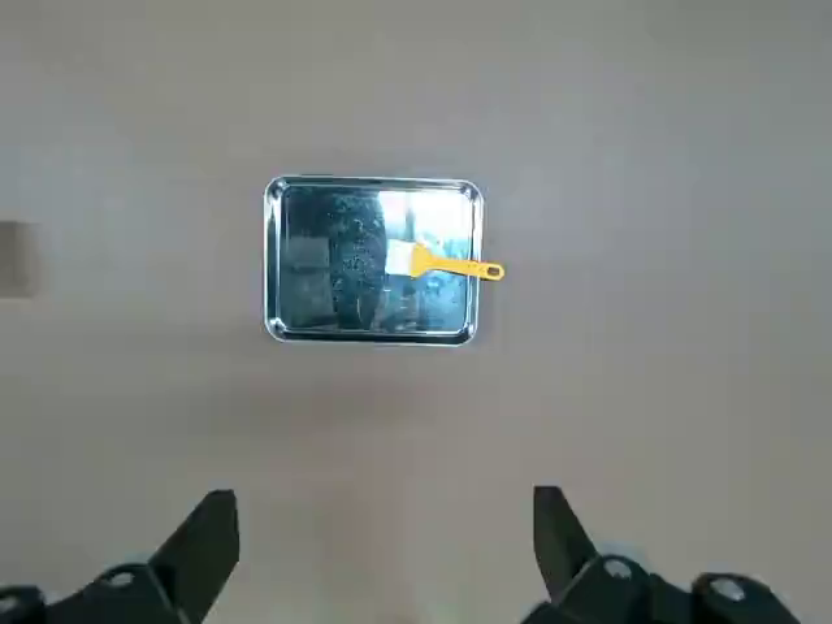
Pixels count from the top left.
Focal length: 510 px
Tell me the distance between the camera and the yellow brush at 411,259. 24.9 inches
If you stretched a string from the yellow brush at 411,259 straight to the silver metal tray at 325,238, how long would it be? 4.3 inches
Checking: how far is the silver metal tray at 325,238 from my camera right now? 24.8 inches
